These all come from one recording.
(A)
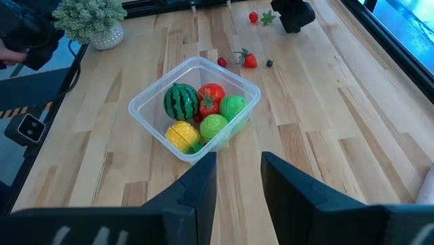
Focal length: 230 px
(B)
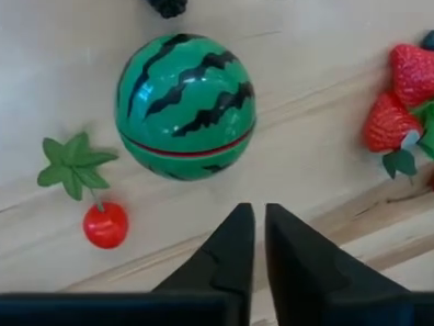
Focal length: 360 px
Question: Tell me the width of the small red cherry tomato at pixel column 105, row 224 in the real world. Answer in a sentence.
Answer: To grasp the small red cherry tomato at pixel column 105, row 224, the gripper must open about 2.4 cm.

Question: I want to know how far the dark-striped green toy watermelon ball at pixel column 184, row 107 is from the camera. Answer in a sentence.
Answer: The dark-striped green toy watermelon ball at pixel column 184, row 107 has a depth from the camera of 13.1 cm.

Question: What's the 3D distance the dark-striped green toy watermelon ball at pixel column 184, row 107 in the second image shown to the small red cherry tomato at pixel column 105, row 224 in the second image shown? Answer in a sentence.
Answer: The dark-striped green toy watermelon ball at pixel column 184, row 107 in the second image shown and the small red cherry tomato at pixel column 105, row 224 in the second image shown are 9.5 cm apart.

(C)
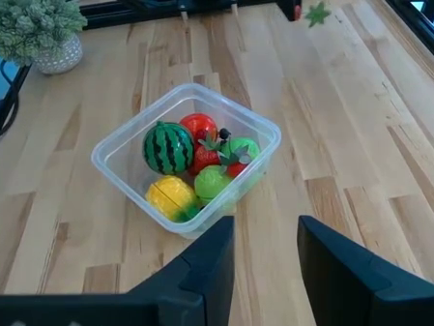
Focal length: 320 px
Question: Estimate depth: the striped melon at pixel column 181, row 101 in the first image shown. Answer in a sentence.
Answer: The striped melon at pixel column 181, row 101 in the first image shown appears at a camera distance of 37.1 cm.

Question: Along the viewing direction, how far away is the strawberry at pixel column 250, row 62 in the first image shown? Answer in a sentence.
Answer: The strawberry at pixel column 250, row 62 in the first image shown appears at a camera distance of 49.8 cm.

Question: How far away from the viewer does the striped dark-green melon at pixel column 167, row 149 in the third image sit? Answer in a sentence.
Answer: Along the camera's viewing axis, the striped dark-green melon at pixel column 167, row 149 in the third image is 36.8 cm out.

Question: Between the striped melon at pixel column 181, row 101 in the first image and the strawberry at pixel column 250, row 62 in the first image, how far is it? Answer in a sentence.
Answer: The actual distance between the strawberry at pixel column 250, row 62 in the first image and the striped melon at pixel column 181, row 101 in the first image is close to 20.7 cm.

